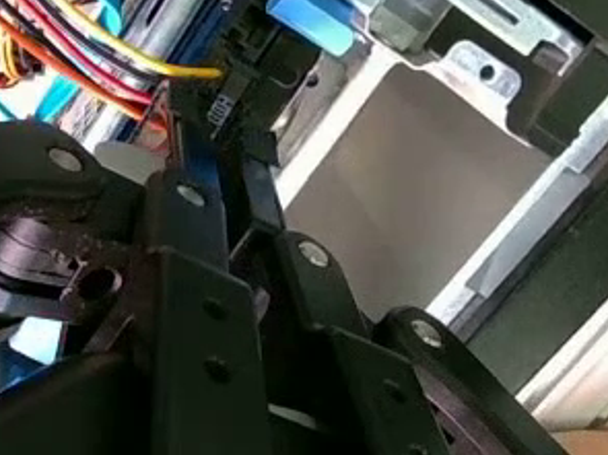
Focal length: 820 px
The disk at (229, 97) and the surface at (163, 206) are 6 cm apart.
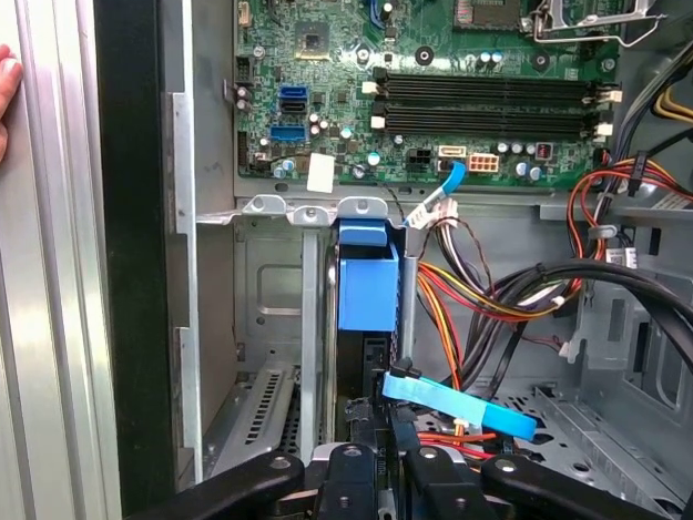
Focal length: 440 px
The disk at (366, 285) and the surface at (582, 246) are 21 cm apart.
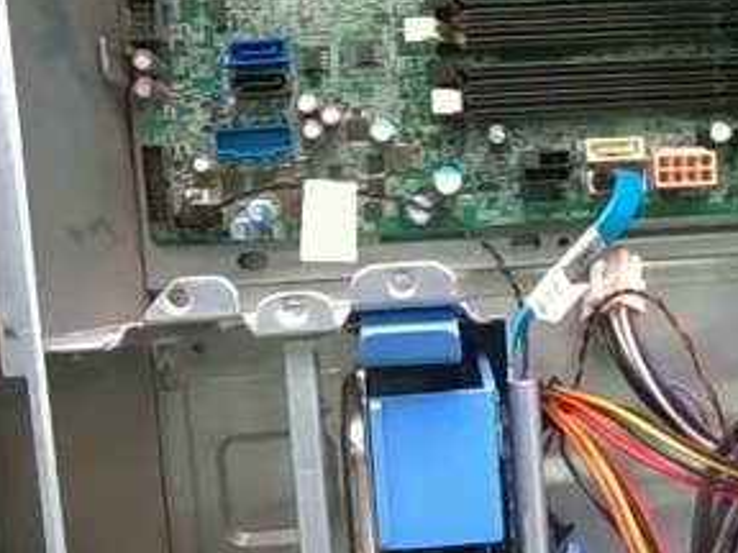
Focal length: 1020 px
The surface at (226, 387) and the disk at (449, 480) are 17 cm apart.
